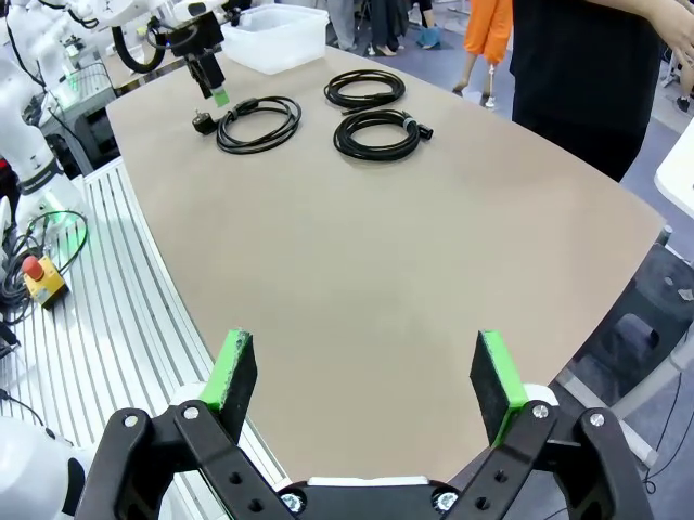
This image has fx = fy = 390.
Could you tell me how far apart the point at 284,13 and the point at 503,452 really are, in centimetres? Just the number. 117.5
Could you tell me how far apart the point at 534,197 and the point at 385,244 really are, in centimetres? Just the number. 22.2
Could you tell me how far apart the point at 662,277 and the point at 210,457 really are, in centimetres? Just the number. 127.3
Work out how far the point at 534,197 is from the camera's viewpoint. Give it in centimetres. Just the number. 48.7
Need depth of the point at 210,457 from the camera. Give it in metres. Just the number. 0.077
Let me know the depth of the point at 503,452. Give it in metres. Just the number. 0.078
